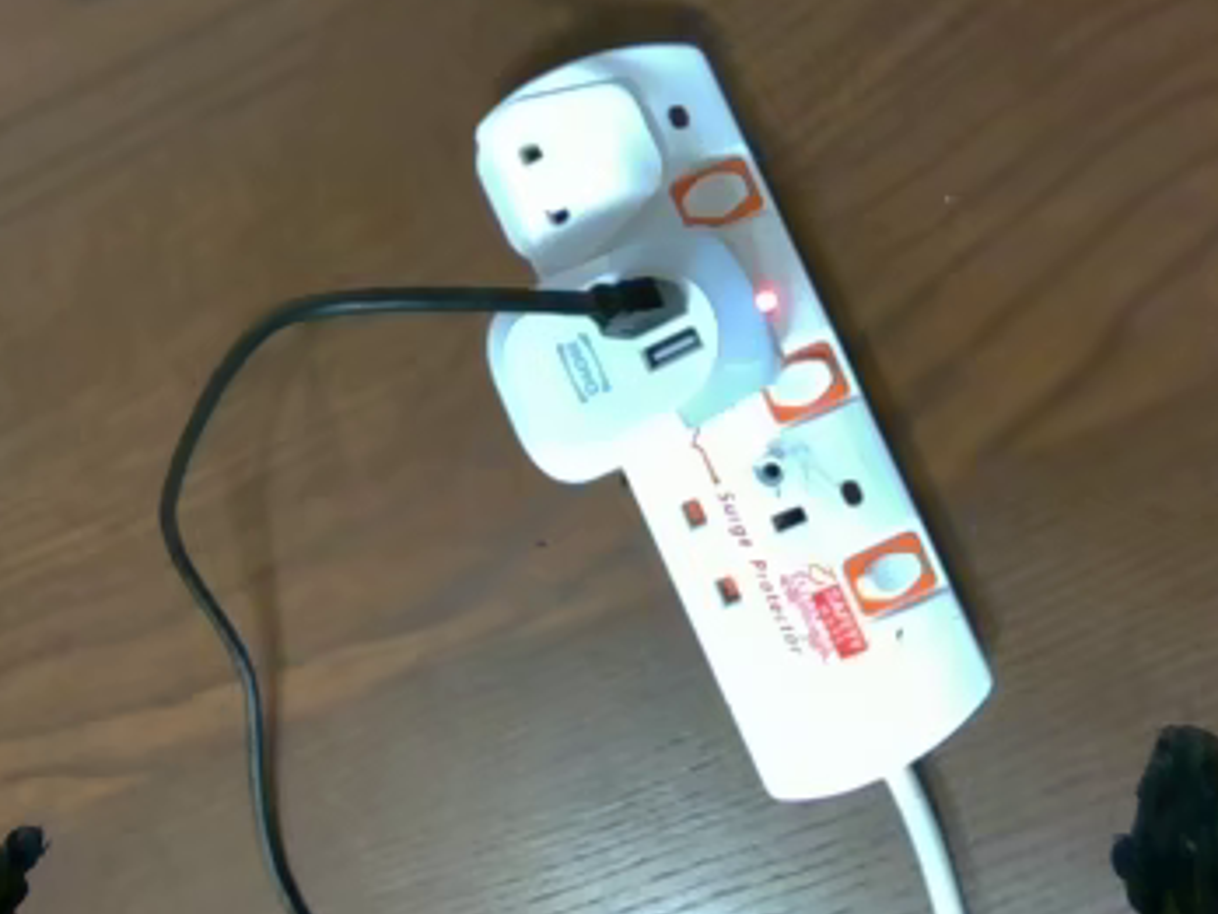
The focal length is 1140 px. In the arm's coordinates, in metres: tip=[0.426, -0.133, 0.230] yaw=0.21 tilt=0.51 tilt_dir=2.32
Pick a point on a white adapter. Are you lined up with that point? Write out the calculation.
White adapter: pixel (593, 397)
Going straight down, the gripper lands at: (743, 585)
Error right in the image ≈ -0.034 m
Error up in the image ≈ 0.048 m
Image right, in the arm's axes = (cos(yaw), sin(yaw)) = (cos(0.21), sin(0.21)) = (0.978, 0.208)
Image up, in the arm's axes = (-sin(yaw), cos(yaw)) = (-0.208, 0.978)
Move = error right · image right + error up · image up = -0.034 · (0.978, 0.208) + 0.048 · (-0.208, 0.978) = (-0.043, 0.040) m
Goal = tip + move = (0.426, -0.133) + (-0.043, 0.040) = (0.383, -0.093) m
Distance to move = √((-0.043)² + 0.040²) = 0.059 m
Lined up (within 0.02 m)? 0.059 ≥ 0.02, so no
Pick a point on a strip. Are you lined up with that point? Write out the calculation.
Strip: pixel (813, 583)
Going straight down, the gripper lands at: (743, 585)
Error right in the image ≈ 0.018 m
Error up in the image ≈ 0.001 m
Image right, in the arm's axes = (cos(yaw), sin(yaw)) = (cos(0.21), sin(0.21)) = (0.978, 0.208)
Image up, in the arm's axes = (-sin(yaw), cos(yaw)) = (-0.208, 0.978)
Move = error right · image right + error up · image up = 0.018 · (0.978, 0.208) + 0.001 · (-0.208, 0.978) = (0.017, 0.005) m
Goal = tip + move = (0.426, -0.133) + (0.017, 0.005) = (0.443, -0.128) m
Distance to move = √(0.017² + 0.005²) = 0.018 m
Lined up (within 0.02 m)? 0.018 < 0.02, so yes
